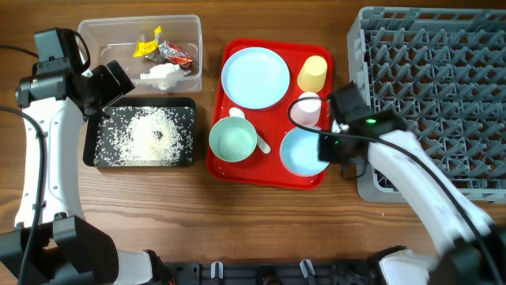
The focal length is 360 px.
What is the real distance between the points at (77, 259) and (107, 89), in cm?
36.4
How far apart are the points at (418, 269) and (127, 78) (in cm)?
60.9
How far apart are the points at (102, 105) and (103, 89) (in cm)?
3.3
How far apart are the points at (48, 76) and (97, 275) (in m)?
0.281
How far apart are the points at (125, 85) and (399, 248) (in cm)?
61.8
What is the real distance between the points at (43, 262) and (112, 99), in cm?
33.7
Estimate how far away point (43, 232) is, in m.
0.422
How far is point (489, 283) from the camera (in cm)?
43.4
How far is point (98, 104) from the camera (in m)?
0.661
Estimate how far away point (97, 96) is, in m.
0.639
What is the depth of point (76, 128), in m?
0.506
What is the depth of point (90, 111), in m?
0.686
